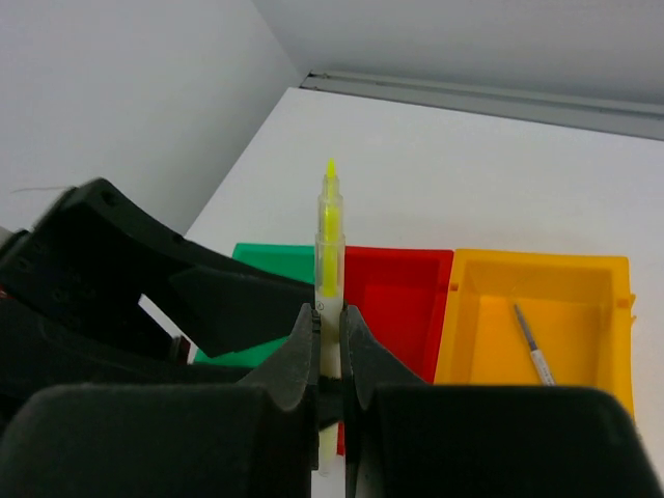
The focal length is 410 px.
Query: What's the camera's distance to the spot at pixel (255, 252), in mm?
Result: 436 mm
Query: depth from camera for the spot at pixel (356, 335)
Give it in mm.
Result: 110 mm
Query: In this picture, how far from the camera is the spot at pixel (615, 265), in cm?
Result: 27.4 cm
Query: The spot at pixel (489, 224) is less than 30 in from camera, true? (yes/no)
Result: yes
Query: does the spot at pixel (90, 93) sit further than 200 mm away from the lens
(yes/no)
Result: yes
